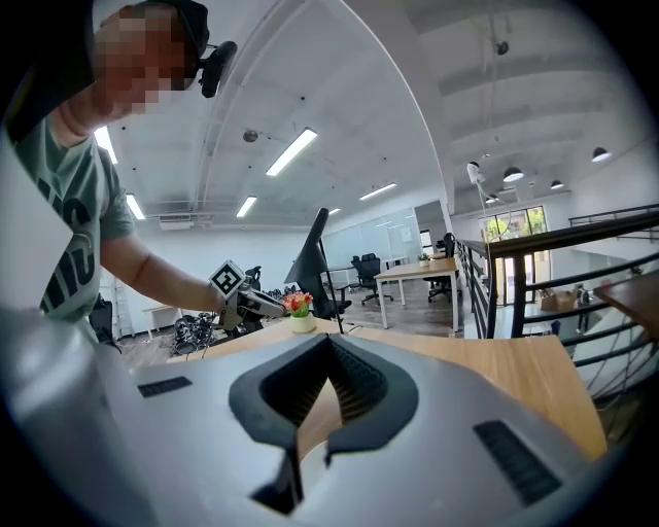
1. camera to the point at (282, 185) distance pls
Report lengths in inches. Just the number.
179
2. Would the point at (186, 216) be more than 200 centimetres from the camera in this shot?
Yes.
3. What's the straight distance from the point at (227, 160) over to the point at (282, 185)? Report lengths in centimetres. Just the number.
200
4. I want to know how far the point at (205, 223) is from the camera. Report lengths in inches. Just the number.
155
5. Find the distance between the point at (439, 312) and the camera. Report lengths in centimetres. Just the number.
202
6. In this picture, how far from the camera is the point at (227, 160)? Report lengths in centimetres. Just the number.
272
